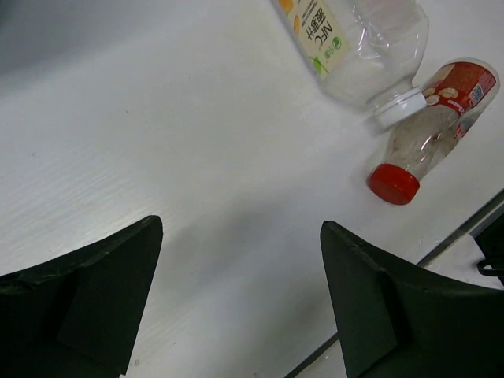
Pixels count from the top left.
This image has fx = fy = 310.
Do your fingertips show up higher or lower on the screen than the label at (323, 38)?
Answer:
lower
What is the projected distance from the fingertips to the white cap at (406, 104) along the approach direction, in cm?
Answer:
13.2 cm
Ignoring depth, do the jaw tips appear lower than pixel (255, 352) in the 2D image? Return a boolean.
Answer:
false
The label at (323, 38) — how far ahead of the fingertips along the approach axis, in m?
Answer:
0.181 m
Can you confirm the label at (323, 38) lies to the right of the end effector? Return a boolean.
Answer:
true
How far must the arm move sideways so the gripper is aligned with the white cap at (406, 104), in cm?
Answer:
right by 13.0 cm
